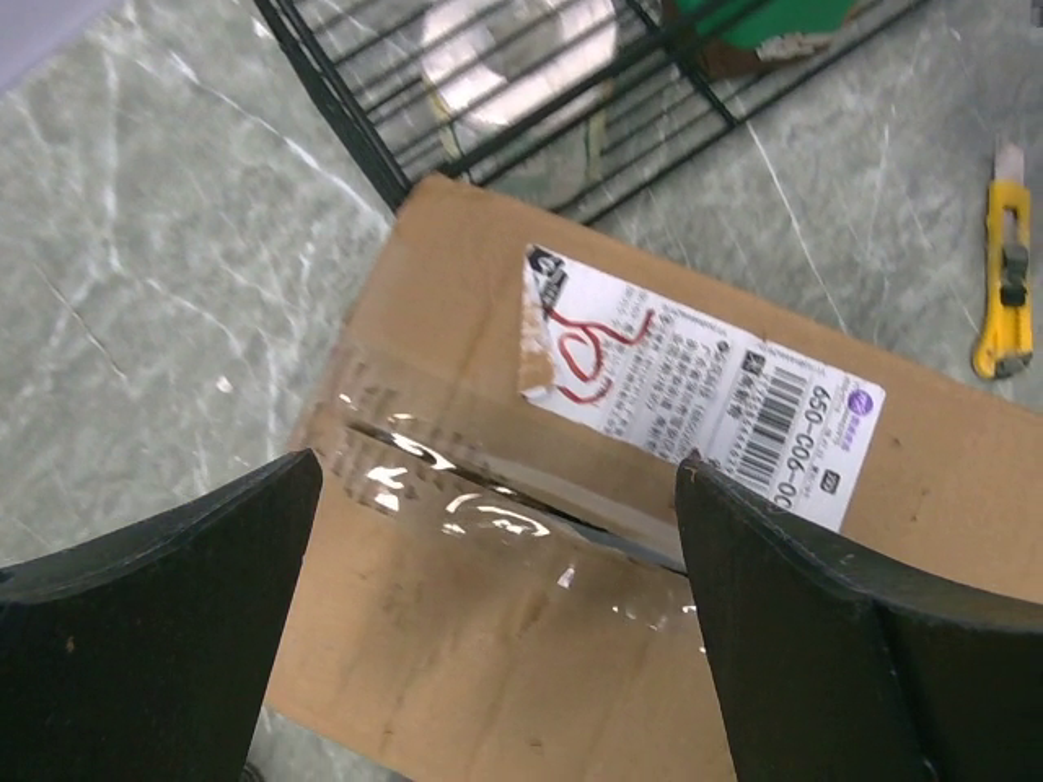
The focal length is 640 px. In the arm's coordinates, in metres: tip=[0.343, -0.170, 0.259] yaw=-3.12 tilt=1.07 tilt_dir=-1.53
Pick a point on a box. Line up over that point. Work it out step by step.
Box: at (468, 642)
Going straight down, the gripper lands at: (508, 483)
Gap right in the picture ≈ -0.012 m
Gap up in the picture ≈ -0.049 m
Picture right, in the arm's axes = (cos(yaw), sin(yaw)) = (cos(-3.12), sin(-3.12)) = (-1.000, -0.022)
Picture up, in the arm's axes = (-sin(yaw), cos(yaw)) = (0.022, -1.000)
Move = gap right × picture right + gap up × picture up = -0.012 × (-1.000, -0.022) + (-0.049) × (0.022, -1.000) = (0.011, 0.049) m
Goal = tip + move = (0.343, -0.170) + (0.011, 0.049) = (0.354, -0.121) m
Distance to move = √(0.011² + 0.049²) = 0.050 m
Lined up to begin with (within 0.02 m)? 0.050 ≥ 0.02, so no
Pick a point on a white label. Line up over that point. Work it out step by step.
White label: at (654, 373)
Going straight down, the gripper lands at: (508, 483)
Gap right in the picture ≈ 0.048 m
Gap up in the picture ≈ 0.036 m
Picture right, in the arm's axes = (cos(yaw), sin(yaw)) = (cos(-3.12), sin(-3.12)) = (-1.000, -0.022)
Picture up, in the arm's axes = (-sin(yaw), cos(yaw)) = (0.022, -1.000)
Move = gap right × picture right + gap up × picture up = 0.048 × (-1.000, -0.022) + 0.036 × (0.022, -1.000) = (-0.047, -0.037) m
Goal = tip + move = (0.343, -0.170) + (-0.047, -0.037) = (0.296, -0.207) m
Distance to move = √((-0.047)² + (-0.037)²) = 0.060 m
Lined up to begin with (within 0.02 m)? 0.060 ≥ 0.02, so no
